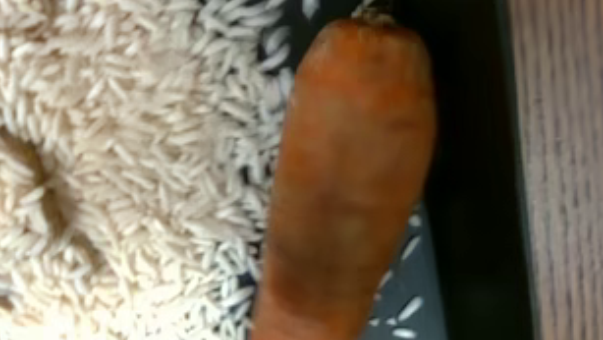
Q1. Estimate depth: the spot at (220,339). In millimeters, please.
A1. 150

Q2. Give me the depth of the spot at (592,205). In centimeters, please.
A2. 14.4

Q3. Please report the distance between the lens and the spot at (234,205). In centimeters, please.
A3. 13.9

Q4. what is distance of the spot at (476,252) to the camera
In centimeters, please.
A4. 14.3

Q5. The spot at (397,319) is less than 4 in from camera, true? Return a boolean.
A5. false

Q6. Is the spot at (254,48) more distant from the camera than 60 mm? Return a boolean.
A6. true

